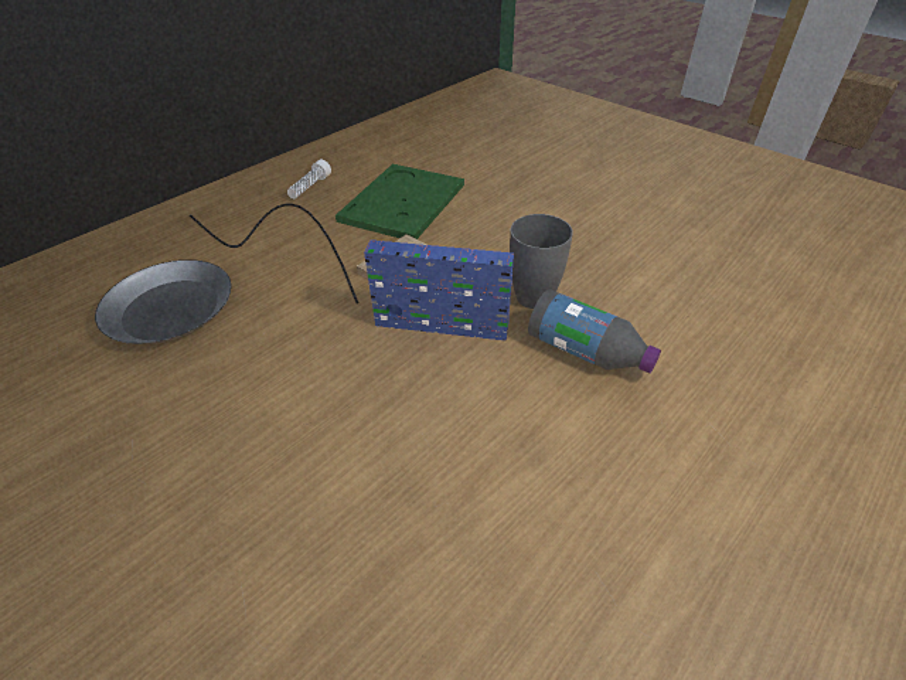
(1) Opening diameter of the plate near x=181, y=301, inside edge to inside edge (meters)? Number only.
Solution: 0.17
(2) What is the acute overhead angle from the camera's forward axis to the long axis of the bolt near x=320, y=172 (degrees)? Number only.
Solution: 24
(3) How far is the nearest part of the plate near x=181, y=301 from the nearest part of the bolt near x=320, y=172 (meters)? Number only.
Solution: 0.22
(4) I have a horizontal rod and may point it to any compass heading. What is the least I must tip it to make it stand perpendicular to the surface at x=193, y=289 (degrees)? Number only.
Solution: 90
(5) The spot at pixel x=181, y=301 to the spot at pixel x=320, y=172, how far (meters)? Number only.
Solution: 0.36
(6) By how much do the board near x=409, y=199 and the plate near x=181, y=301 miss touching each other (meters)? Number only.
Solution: 0.20
